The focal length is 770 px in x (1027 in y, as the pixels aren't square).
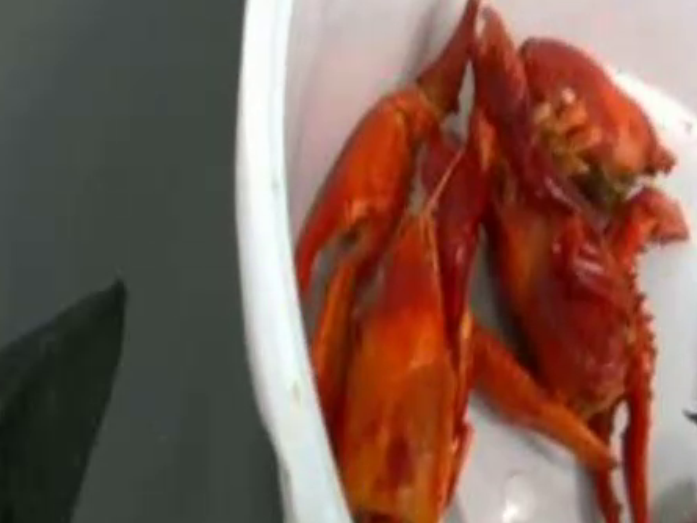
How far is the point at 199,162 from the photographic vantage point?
0.685 ft

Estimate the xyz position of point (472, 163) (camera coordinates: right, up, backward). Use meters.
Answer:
(0.031, 0.018, -0.193)

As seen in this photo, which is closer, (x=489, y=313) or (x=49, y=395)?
(x=49, y=395)

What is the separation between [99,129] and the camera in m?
0.205

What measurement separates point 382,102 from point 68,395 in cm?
11.4

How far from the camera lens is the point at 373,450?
0.533 feet

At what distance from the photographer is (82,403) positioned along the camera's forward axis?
0.110m

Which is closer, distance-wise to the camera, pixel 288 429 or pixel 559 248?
pixel 288 429

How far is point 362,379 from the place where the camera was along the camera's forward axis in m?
0.168

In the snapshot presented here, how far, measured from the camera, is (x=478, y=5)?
0.204m

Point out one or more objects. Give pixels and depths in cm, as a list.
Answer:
- shells [556,290]: 18.5 cm
- bowl [293,393]: 10.5 cm

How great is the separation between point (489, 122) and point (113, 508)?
115mm

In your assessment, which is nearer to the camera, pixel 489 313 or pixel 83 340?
pixel 83 340

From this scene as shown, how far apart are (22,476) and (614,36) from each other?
0.191m

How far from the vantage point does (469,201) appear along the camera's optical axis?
0.189 metres

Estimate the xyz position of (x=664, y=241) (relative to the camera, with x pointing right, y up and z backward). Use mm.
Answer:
(91, 4, -218)

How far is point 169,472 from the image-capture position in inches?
6.98

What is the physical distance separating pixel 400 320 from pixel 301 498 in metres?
0.072
